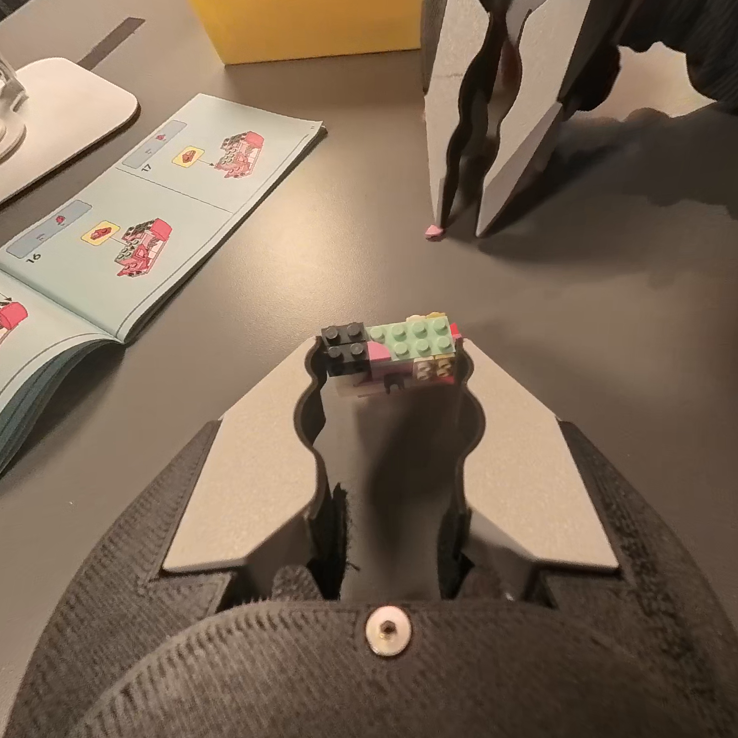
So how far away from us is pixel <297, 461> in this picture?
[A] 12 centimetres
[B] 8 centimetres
B
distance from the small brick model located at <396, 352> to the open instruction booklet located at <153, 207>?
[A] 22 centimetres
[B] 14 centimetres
A
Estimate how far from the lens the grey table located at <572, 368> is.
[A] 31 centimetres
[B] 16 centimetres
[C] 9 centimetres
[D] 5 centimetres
B
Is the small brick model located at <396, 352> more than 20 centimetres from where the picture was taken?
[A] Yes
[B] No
B
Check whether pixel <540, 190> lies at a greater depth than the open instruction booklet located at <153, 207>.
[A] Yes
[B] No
B
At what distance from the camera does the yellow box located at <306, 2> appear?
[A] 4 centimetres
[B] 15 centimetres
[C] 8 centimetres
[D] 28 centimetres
D
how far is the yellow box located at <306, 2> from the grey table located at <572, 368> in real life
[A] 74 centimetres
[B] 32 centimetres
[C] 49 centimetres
B
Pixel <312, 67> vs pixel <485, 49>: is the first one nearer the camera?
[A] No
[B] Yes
A
